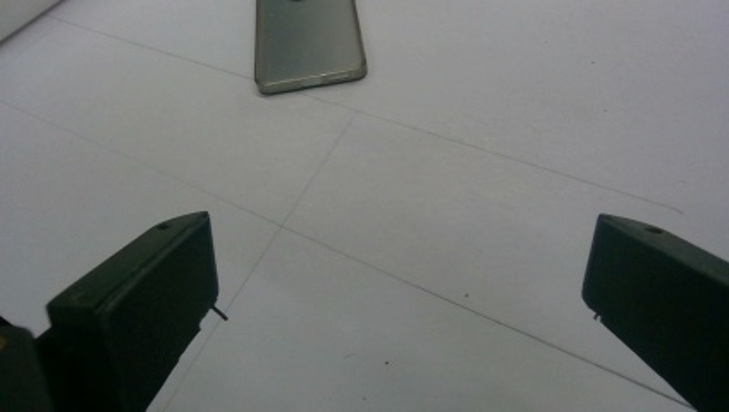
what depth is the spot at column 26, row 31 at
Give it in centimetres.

33.3 cm

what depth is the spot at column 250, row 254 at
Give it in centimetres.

20.6 cm

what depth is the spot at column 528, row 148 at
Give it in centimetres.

22.1 cm

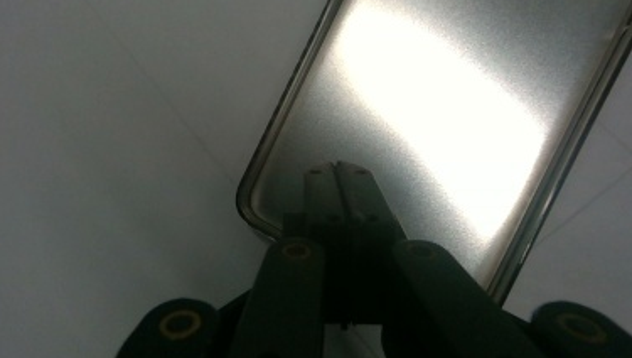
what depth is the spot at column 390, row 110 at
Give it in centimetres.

11.5 cm

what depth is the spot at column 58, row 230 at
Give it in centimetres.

12.8 cm

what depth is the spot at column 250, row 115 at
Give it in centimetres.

12.1 cm

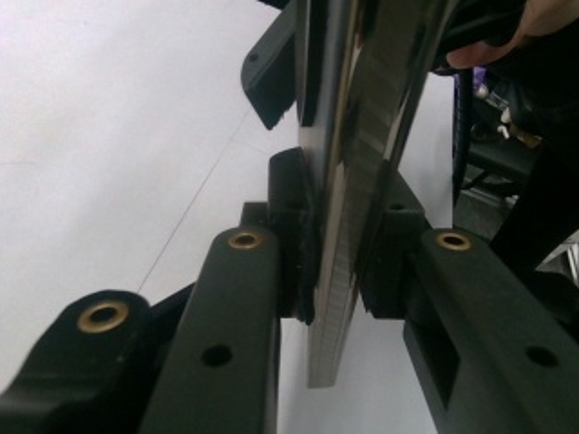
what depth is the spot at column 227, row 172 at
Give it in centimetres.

30.4 cm

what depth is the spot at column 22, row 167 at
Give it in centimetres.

26.2 cm

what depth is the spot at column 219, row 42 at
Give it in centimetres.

40.7 cm

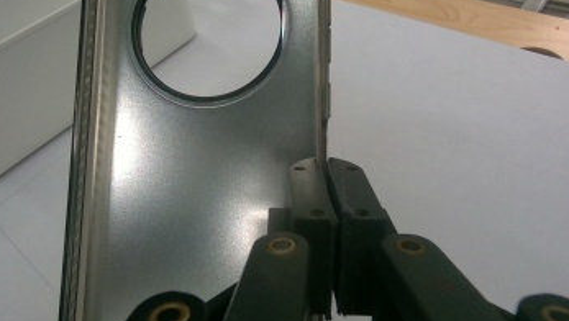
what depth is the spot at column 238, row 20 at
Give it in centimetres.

41.4 cm

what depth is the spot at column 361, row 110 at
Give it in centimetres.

30.5 cm

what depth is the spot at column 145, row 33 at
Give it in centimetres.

34.8 cm

